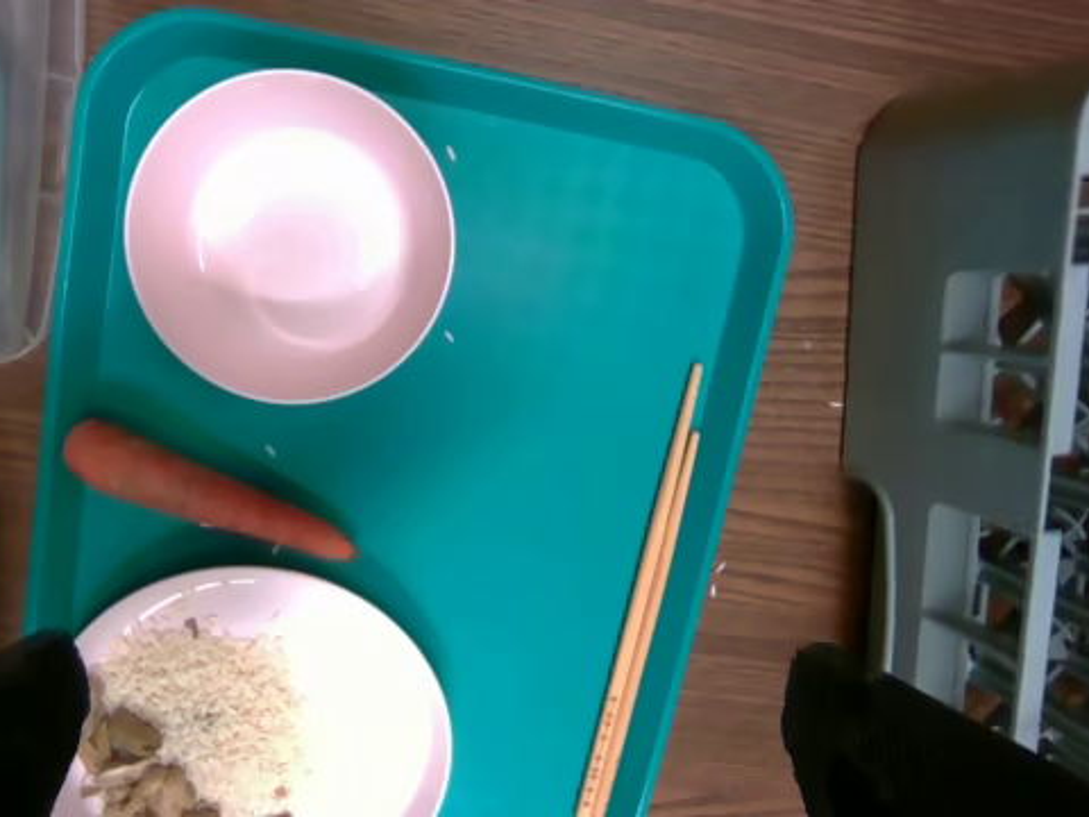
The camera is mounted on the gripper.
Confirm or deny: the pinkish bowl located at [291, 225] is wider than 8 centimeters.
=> yes
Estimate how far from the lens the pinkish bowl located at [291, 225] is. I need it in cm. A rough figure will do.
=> 31 centimeters
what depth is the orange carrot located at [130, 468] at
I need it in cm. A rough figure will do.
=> 30 centimeters
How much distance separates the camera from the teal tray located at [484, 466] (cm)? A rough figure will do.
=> 34 centimeters
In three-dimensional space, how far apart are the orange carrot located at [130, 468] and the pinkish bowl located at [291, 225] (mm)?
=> 120 millimeters
